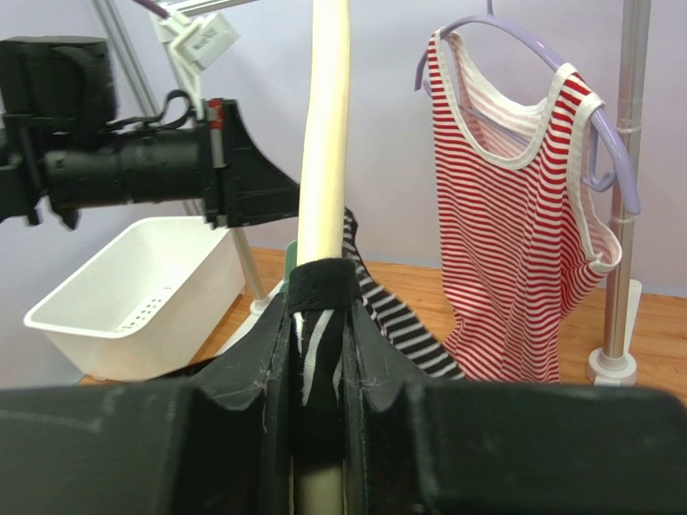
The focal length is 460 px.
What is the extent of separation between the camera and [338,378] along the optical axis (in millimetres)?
106

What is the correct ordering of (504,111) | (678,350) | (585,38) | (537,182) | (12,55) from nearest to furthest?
(12,55), (537,182), (504,111), (585,38), (678,350)

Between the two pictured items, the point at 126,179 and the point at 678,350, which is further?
the point at 678,350

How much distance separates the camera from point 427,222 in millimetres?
882

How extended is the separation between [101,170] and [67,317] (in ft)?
2.129

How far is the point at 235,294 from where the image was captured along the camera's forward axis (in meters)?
0.942

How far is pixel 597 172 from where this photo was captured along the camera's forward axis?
0.381 metres

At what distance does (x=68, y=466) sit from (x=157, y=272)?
1.089 meters

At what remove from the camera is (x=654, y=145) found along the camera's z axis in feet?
2.120

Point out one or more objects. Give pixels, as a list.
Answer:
- purple hanger (536, 43)

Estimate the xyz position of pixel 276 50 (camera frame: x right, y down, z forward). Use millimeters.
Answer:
(-119, -366, 807)

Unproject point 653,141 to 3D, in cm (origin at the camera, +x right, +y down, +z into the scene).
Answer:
(42.2, -15.8, 64.4)

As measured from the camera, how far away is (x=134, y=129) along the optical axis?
13.23 inches

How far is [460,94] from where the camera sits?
592 millimetres

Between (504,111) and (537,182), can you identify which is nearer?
(537,182)

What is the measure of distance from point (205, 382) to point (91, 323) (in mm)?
938

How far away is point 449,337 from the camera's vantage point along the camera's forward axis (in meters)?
0.754

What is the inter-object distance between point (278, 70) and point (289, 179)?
1.700ft
